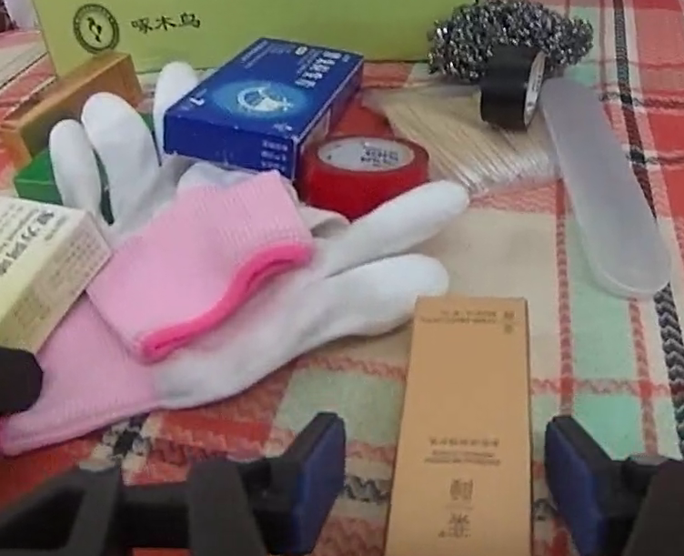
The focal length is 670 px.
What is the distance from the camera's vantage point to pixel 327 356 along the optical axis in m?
0.203

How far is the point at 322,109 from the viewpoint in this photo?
0.265m

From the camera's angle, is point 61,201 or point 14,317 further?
point 61,201

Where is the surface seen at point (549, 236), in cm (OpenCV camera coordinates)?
(7.4, -1.5, 23.3)

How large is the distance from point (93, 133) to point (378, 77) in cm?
14.9

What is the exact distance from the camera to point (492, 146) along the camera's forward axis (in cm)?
27.1

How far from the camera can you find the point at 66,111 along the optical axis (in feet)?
1.057

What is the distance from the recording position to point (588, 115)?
269mm

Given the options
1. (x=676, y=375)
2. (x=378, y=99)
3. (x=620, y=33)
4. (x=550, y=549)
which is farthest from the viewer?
(x=620, y=33)

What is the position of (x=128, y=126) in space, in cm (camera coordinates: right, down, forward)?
(-9.4, -6.5, 28.0)

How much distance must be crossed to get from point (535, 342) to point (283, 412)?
77 mm

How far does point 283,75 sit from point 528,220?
4.92 inches

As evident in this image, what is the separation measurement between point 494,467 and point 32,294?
0.484 feet

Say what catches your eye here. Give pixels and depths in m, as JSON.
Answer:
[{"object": "tan carton", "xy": [463, 430], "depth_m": 0.147}]

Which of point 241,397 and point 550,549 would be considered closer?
point 550,549

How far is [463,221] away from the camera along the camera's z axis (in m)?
0.246

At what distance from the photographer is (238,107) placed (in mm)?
257

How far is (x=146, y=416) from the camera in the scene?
0.193 meters
